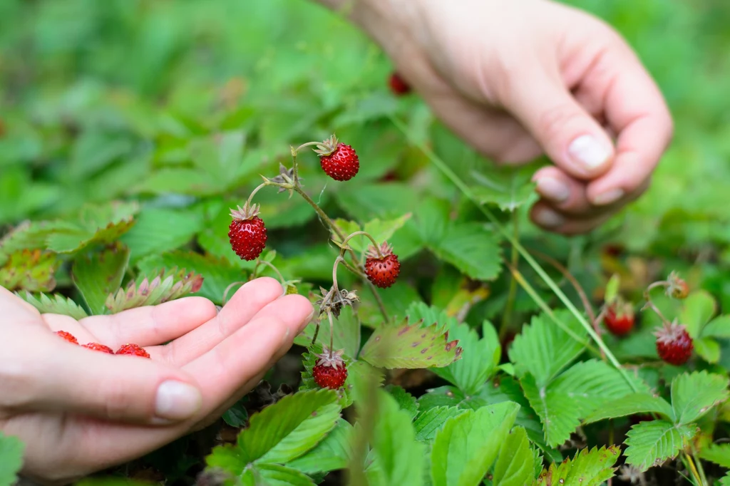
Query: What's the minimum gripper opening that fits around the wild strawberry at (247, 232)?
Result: 1.0 cm
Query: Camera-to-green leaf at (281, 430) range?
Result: 20.5 cm
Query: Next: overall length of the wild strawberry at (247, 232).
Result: 1.5 cm
